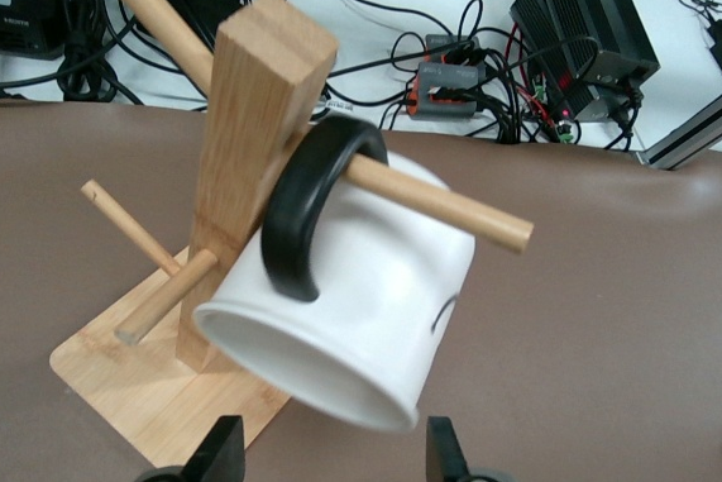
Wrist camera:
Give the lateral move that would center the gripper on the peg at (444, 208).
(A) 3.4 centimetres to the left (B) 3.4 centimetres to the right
(B) 3.4 centimetres to the right
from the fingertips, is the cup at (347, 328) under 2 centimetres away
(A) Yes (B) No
(B) No
